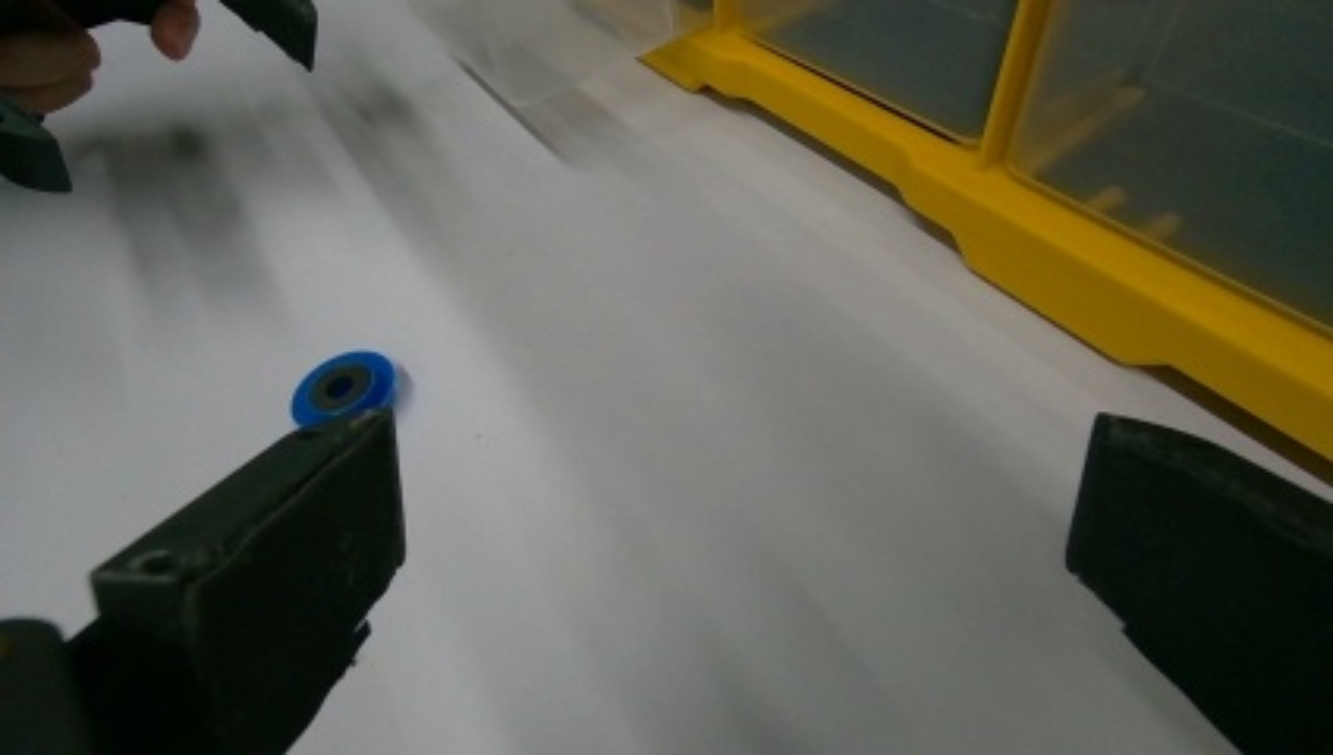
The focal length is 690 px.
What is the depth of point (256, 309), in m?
0.229
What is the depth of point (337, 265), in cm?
23.8
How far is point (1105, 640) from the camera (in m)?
0.134
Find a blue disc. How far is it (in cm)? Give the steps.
Location: (350, 385)
Opposite edges: (294, 398), (394, 373)
Apparent size = √((394 - 294)² + (398 - 373)²) = 103 px
Actual size ≈ 2.8 cm
Depth = focal length · actual size / apparent size = 690 · 2.8 / 103 = 18.8 cm
